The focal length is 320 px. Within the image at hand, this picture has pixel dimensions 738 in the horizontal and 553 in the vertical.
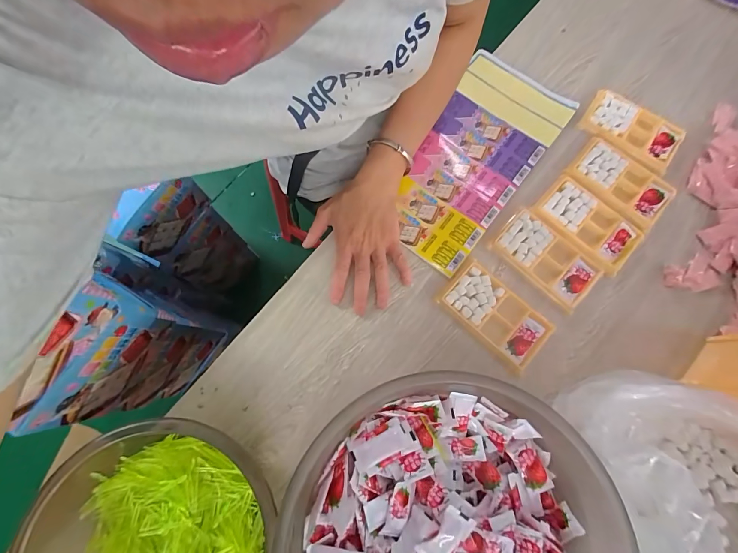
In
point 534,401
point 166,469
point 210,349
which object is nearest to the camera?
point 534,401

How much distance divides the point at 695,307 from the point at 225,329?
85.7 centimetres

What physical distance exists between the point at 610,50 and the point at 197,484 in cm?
83.9

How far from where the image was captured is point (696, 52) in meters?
0.553

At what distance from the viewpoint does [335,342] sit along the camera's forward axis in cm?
39.3

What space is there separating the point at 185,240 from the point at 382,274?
51.8 centimetres

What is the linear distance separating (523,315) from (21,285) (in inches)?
17.40

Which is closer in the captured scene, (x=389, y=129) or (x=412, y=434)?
(x=412, y=434)

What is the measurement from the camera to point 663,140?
467 mm

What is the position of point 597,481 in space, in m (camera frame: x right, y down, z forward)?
(0.198, 0.179, 0.280)

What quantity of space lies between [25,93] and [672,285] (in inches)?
24.14

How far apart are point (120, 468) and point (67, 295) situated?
0.220m

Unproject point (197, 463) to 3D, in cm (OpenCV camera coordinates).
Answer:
(-17.2, 18.8, 32.3)

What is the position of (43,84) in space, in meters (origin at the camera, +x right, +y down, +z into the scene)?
(-0.140, -0.083, 0.138)

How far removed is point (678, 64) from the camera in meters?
0.539

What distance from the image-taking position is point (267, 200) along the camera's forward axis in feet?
3.860

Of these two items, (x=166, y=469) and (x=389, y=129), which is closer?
(x=166, y=469)

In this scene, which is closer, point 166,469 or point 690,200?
point 166,469

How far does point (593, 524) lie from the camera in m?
0.289

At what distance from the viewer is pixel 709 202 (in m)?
0.451

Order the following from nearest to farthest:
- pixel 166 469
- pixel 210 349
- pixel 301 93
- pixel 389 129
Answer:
pixel 301 93 < pixel 166 469 < pixel 389 129 < pixel 210 349

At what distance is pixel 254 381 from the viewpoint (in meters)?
0.378

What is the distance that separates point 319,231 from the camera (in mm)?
425
